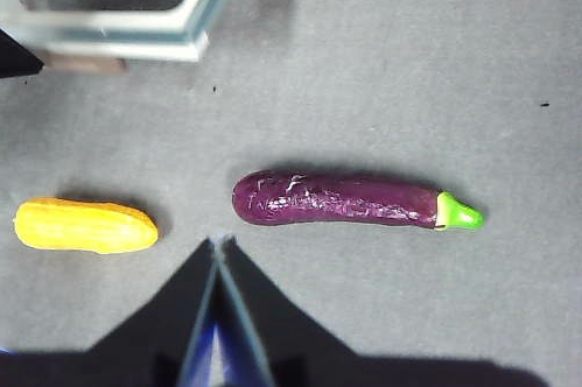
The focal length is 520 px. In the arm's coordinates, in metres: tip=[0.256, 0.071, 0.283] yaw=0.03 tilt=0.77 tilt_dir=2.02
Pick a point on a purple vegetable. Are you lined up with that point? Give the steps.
Purple vegetable: pixel (268, 197)
Going straight down, the gripper lands at: (361, 298)
Gap right in the picture ≈ -0.055 m
Gap up in the picture ≈ 0.068 m
Picture right, in the arm's axes = (cos(yaw), sin(yaw)) = (cos(0.03), sin(0.03)) = (1.000, 0.030)
Picture up, in the arm's axes = (-sin(yaw), cos(yaw)) = (-0.030, 1.000)
Move = gap right × picture right + gap up × picture up = -0.055 × (1.000, 0.030) + 0.068 × (-0.030, 1.000) = (-0.057, 0.066) m
Target = tip + move = (0.256, 0.071) + (-0.057, 0.066) = (0.199, 0.137) m
Distance to move = √((-0.057)² + 0.066²) = 0.087 m
Lined up (within 0.02 m)? 0.087 ≥ 0.02, so no
